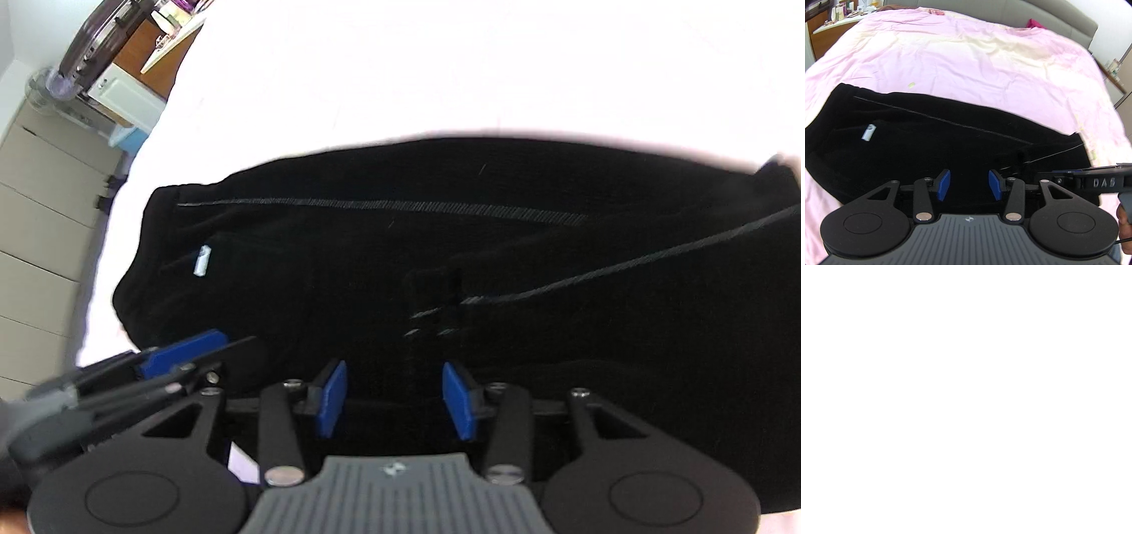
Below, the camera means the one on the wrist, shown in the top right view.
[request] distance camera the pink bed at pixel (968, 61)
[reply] 46.3cm.
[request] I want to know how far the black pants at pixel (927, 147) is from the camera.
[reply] 23.8cm.
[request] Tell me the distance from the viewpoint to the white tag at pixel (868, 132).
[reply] 20.3cm.
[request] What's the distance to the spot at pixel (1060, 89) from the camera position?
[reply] 53.5cm.
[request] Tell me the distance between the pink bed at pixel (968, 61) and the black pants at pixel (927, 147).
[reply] 36.0cm.
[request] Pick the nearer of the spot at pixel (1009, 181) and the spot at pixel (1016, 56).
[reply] The spot at pixel (1009, 181).
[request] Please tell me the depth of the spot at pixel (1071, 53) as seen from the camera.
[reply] 72.3cm.
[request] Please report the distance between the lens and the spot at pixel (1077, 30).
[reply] 83.6cm.
